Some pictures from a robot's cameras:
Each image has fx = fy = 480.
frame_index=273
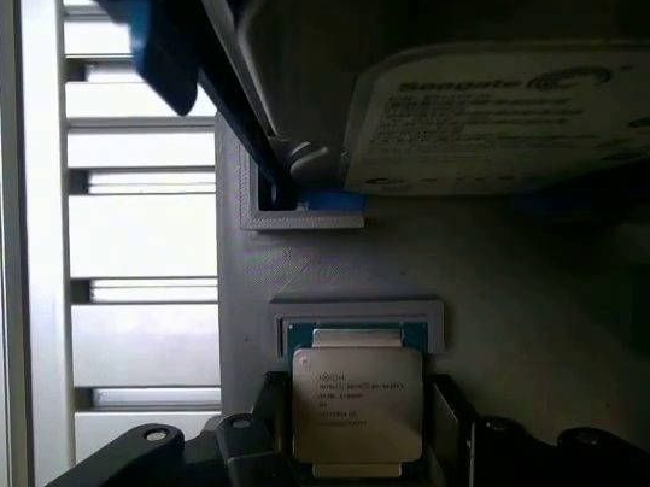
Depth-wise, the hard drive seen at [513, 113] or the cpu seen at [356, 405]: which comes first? The hard drive.
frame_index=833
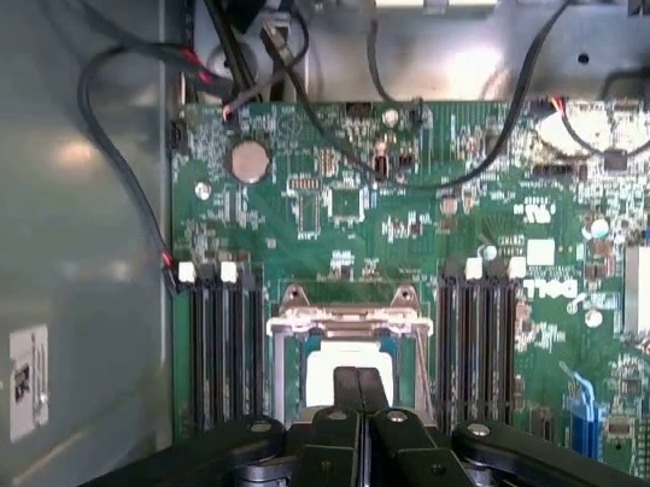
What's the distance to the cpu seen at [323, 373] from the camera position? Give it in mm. 237 millimetres.
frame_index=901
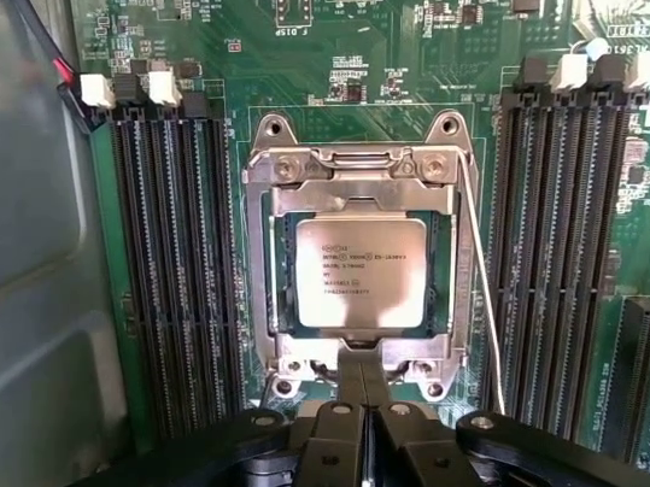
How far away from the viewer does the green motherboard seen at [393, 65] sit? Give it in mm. 150 millimetres.
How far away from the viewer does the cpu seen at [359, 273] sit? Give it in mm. 160 millimetres.
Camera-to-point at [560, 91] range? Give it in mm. 134 millimetres.
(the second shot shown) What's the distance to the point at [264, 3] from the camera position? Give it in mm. 233 millimetres.
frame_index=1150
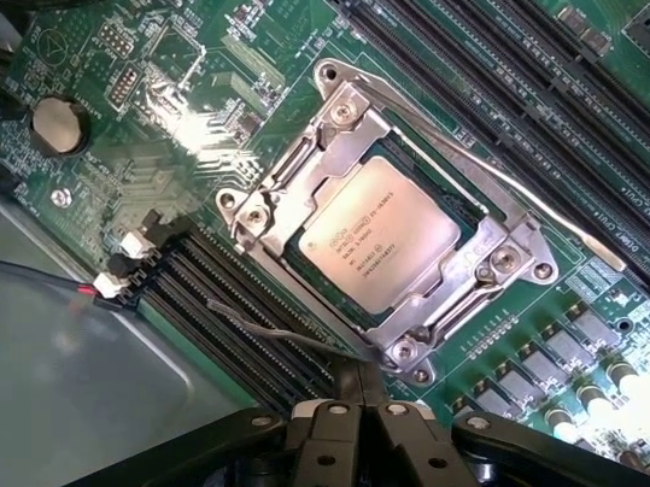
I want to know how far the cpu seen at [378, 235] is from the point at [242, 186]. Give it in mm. 52 millimetres.
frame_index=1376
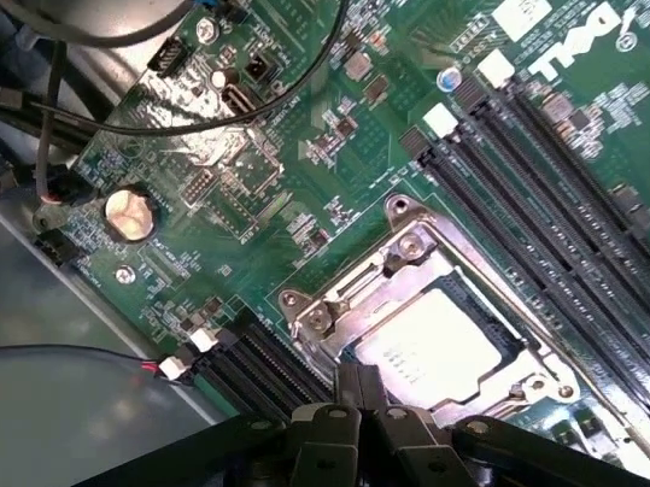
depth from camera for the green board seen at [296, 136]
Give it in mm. 169 millimetres.
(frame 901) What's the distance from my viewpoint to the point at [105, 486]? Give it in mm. 78 millimetres.
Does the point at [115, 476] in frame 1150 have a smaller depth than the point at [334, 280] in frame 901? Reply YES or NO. YES.
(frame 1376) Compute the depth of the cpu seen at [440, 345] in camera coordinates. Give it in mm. 175 millimetres.
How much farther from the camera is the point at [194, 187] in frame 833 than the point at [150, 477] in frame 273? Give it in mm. 155 millimetres.
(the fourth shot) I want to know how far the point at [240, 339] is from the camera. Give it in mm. 183 millimetres.
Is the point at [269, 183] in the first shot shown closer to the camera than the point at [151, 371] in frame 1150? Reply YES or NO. YES.
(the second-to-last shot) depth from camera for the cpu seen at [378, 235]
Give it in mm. 158 millimetres.
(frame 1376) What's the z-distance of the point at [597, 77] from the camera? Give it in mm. 147 millimetres.
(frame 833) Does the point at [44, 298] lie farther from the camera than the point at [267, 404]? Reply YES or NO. NO.
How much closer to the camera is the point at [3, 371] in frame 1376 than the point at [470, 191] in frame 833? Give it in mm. 86 millimetres.
